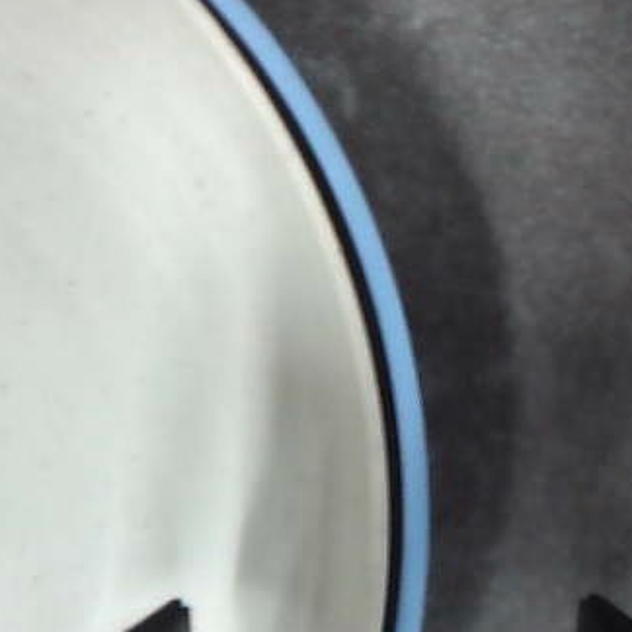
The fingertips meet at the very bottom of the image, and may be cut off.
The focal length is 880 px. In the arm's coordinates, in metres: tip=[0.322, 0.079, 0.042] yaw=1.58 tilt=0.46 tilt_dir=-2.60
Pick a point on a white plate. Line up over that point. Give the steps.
White plate: at (63, 385)
Spot straight below the gripper: (387, 627)
Gap right in the picture ≈ -0.058 m
Gap up in the picture ≈ 0.035 m
Picture right, in the arm's axes = (cos(yaw), sin(yaw)) = (cos(1.58), sin(1.58)) = (-0.009, 1.000)
Picture up, in the arm's axes = (-sin(yaw), cos(yaw)) = (-1.000, -0.009)
Move = gap right × picture right + gap up × picture up = -0.058 × (-0.009, 1.000) + 0.035 × (-1.000, -0.009) = (-0.034, -0.058) m
Target = tip + move = (0.322, 0.079) + (-0.034, -0.058) = (0.288, 0.021) m
Distance to move = √((-0.034)² + (-0.058)²) = 0.067 m
Already lined up (within 0.02 m)? 0.067 ≥ 0.02, so no
